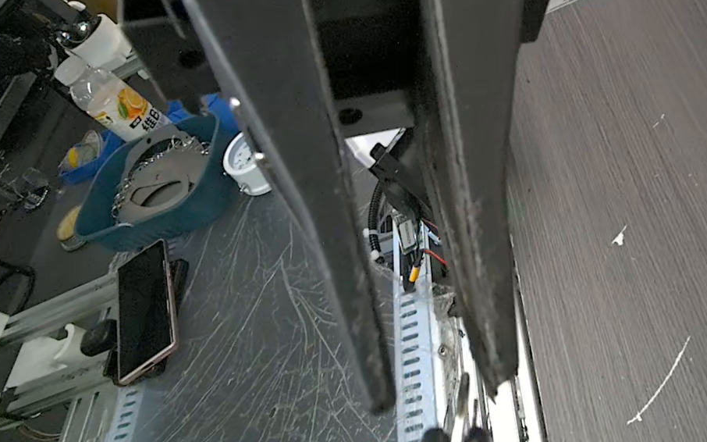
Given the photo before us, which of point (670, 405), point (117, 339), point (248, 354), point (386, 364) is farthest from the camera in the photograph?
point (117, 339)

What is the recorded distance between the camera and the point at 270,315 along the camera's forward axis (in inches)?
25.14

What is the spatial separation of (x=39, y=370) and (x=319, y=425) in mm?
470

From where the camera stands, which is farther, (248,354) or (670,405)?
(248,354)

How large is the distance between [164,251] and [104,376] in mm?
148

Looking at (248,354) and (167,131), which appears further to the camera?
(167,131)

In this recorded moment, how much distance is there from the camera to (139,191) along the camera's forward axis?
85.1 centimetres

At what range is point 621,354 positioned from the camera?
1.321ft

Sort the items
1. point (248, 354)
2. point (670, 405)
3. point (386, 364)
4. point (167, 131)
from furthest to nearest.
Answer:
point (167, 131) → point (248, 354) → point (670, 405) → point (386, 364)

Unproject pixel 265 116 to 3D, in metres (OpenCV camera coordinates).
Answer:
(-0.015, -0.018, 0.096)

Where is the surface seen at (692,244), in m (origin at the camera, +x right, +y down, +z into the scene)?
(0.286, 0.020, 0.403)

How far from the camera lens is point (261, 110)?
0.315 feet

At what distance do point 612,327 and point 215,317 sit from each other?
45.8 centimetres

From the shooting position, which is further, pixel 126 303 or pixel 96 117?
pixel 96 117

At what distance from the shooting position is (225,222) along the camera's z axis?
0.767m

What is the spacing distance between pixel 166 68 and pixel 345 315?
0.082 meters

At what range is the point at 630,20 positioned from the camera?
0.540 meters

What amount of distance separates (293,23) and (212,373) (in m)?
0.595

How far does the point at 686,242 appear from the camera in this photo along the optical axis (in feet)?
1.334

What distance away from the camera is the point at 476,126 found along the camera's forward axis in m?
0.096

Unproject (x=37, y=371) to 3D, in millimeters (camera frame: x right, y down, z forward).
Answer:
(-405, 178, 821)

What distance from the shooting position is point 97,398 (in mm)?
735

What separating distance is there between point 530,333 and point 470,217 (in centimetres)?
39.6
